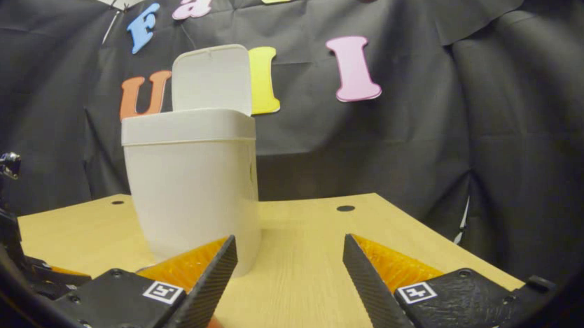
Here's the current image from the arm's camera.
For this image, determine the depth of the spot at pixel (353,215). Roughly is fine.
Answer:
The range from the camera to the spot at pixel (353,215) is 59 centimeters.
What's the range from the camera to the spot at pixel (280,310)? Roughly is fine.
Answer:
The camera depth at the spot at pixel (280,310) is 24 centimeters.
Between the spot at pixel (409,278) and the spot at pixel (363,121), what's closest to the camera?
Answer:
In the comparison between the spot at pixel (409,278) and the spot at pixel (363,121), the closer to the camera is the spot at pixel (409,278).
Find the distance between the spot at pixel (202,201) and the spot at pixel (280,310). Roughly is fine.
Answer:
The direct distance between the spot at pixel (202,201) and the spot at pixel (280,310) works out to 20 centimeters.
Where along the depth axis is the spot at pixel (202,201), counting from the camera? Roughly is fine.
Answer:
The photo places the spot at pixel (202,201) at a depth of 29 centimeters.
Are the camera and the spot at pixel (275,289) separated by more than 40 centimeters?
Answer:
no
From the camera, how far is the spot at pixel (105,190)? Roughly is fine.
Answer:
The distance between the lens and the spot at pixel (105,190) is 88 centimeters.
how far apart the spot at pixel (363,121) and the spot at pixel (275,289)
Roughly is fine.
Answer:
Straight-line distance, the spot at pixel (363,121) to the spot at pixel (275,289): 66 centimeters.
